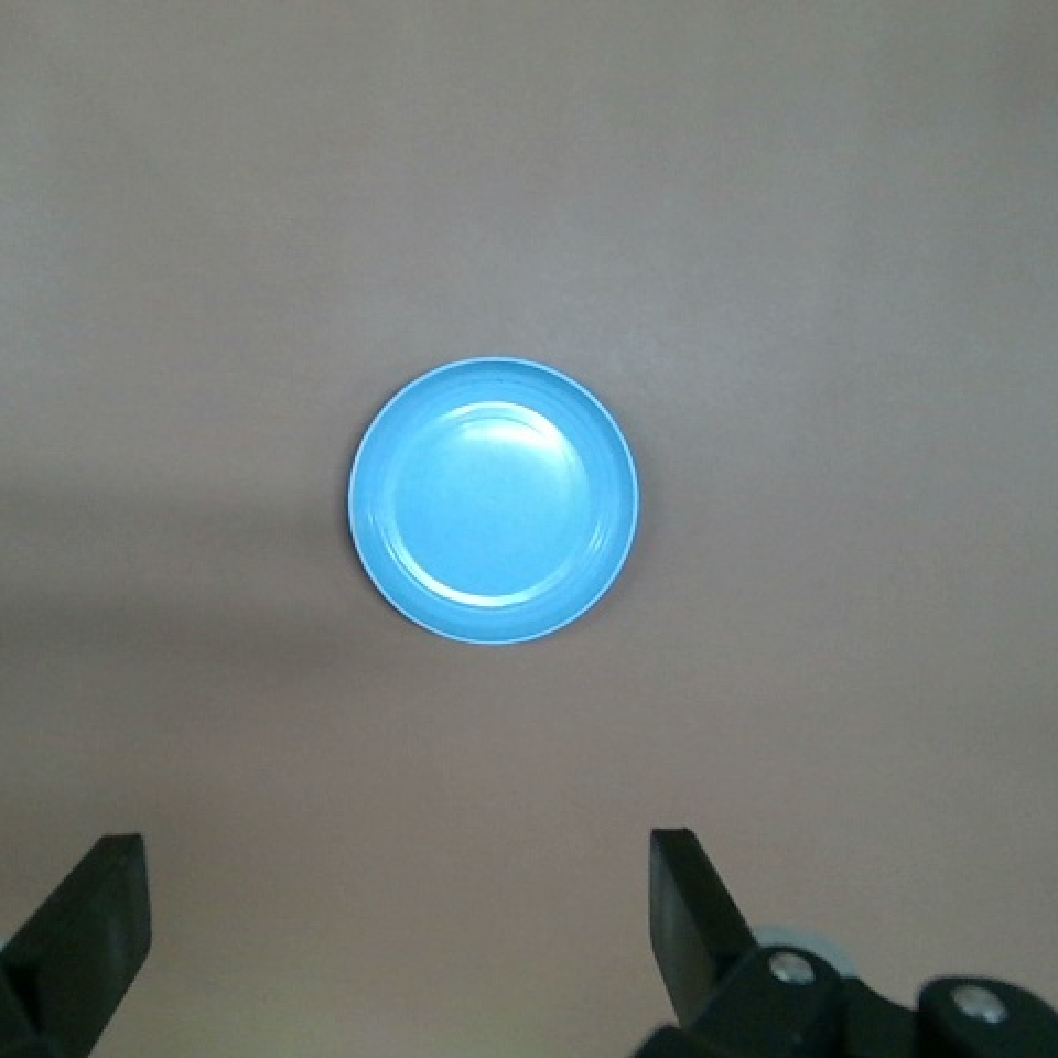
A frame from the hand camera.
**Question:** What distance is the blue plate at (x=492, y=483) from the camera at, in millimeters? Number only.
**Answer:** 600

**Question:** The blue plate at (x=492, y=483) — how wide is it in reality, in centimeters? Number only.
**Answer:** 19.7

